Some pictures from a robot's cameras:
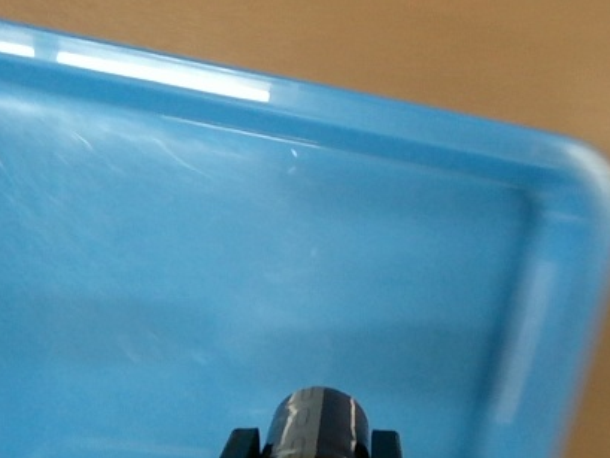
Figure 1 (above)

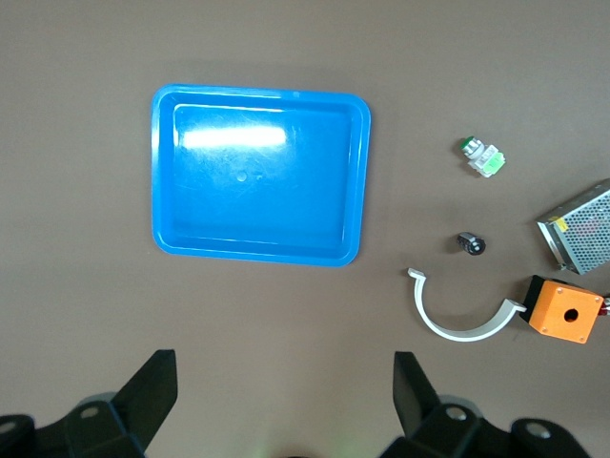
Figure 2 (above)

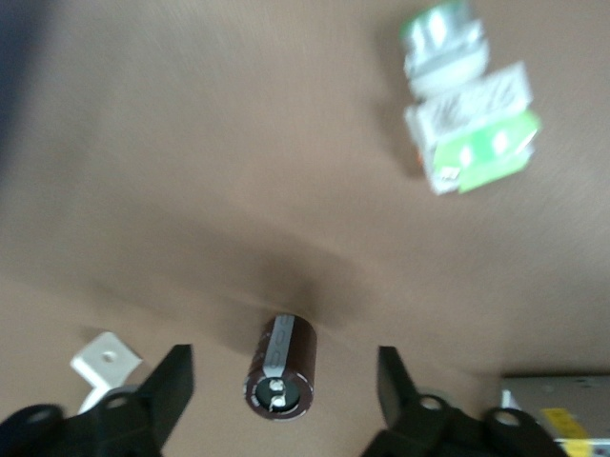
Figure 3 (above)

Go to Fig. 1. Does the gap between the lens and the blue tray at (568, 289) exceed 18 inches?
No.
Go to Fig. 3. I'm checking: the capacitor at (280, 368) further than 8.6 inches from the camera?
No.
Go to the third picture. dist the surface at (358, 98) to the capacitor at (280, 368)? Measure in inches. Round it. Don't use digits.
Five inches.
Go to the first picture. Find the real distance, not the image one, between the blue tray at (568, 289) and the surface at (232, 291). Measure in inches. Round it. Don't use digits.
Six inches.
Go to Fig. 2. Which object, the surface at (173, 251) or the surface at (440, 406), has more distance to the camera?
The surface at (173, 251).
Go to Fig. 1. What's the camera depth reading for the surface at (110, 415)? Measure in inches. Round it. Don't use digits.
Eleven inches.
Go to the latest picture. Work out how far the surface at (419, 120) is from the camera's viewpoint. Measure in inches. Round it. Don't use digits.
Five inches.
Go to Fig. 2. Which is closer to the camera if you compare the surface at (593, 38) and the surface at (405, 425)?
The surface at (405, 425).
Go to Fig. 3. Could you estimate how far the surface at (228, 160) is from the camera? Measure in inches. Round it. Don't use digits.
Seven inches.
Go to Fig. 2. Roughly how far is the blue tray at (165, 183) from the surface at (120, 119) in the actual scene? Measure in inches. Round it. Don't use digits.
Five inches.
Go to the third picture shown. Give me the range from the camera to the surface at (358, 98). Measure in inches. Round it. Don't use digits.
Six inches.
